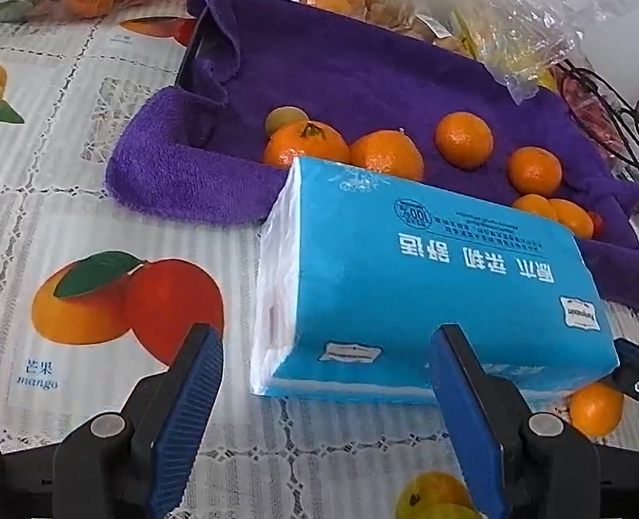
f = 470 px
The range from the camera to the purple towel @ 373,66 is 0.364 m.
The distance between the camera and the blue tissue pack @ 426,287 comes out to 0.163 m.
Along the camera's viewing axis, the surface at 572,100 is 0.420 m out.
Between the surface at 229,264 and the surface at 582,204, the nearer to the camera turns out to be the surface at 229,264.
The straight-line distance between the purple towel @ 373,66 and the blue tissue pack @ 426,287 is 0.263 m.
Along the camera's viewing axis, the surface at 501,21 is 0.318 m out.
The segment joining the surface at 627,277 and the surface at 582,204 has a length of 0.078 m.
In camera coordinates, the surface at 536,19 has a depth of 0.292 m.
